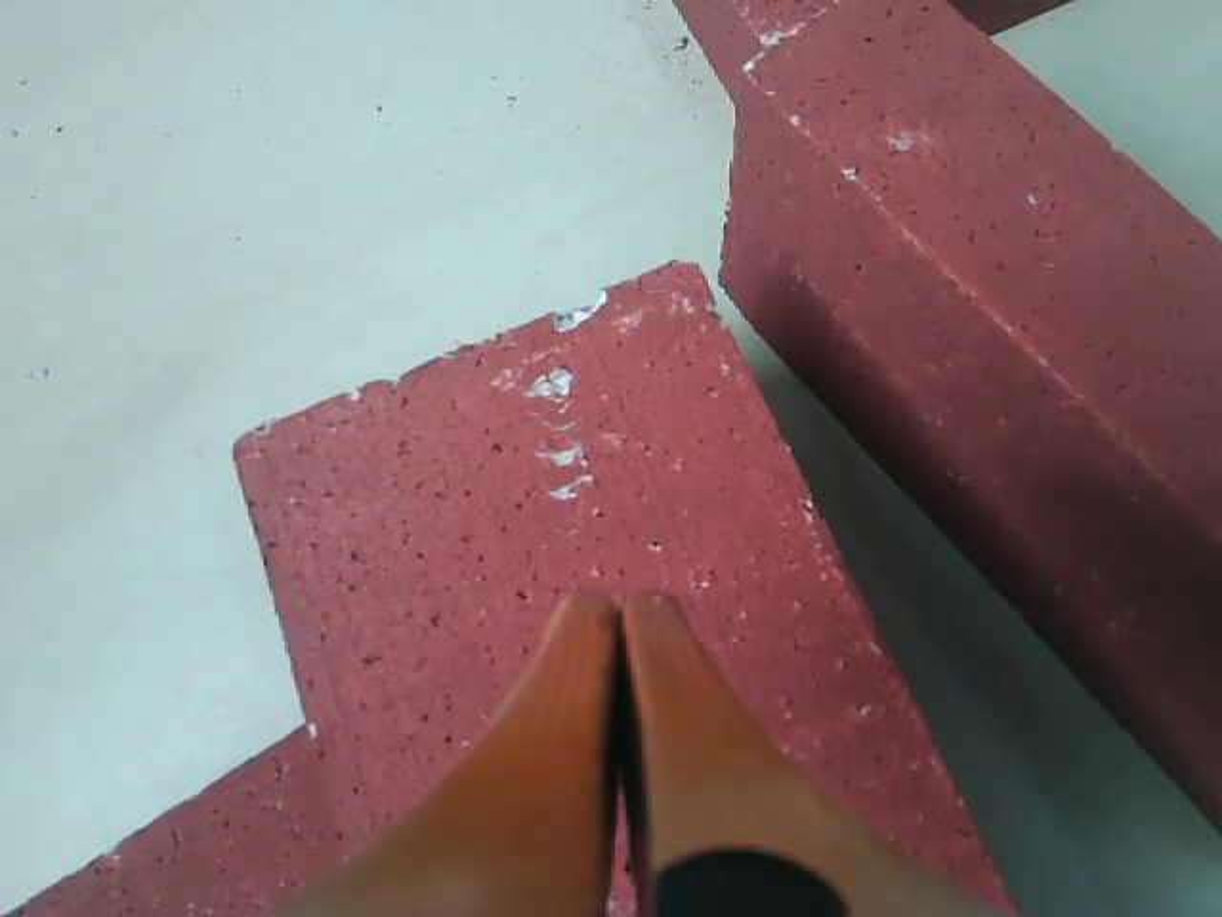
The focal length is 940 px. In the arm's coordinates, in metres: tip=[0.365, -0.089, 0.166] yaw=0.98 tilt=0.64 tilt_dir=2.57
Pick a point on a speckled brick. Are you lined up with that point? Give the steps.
Speckled brick: pixel (1041, 449)
Going straight down, the gripper lands at: (620, 678)
Gap right in the image ≈ 0.101 m
Gap up in the image ≈ 0.052 m
Image right, in the arm's axes = (cos(yaw), sin(yaw)) = (cos(0.98), sin(0.98)) = (0.557, 0.830)
Image up, in the arm's axes = (-sin(yaw), cos(yaw)) = (-0.830, 0.557)
Move = gap right × image right + gap up × image up = 0.101 × (0.557, 0.830) + 0.052 × (-0.830, 0.557) = (0.013, 0.113) m
New position = tip + move = (0.365, -0.089) + (0.013, 0.113) = (0.378, 0.024) m
Length of the move = √(0.013² + 0.113²) = 0.114 m
Lined up (within 0.02 m)? 0.114 ≥ 0.02, so no
